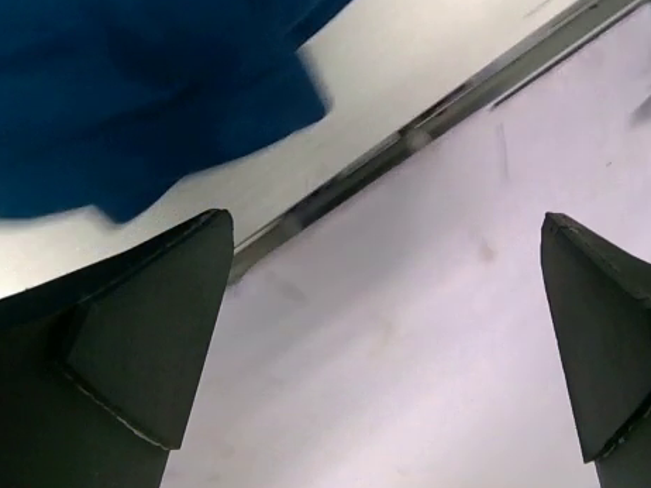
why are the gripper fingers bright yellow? they're not yellow, they're black
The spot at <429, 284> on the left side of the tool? no
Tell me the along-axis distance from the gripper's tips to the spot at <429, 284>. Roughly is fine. 5 cm ahead.
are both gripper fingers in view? yes, both are
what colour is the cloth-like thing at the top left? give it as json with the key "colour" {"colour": "blue"}
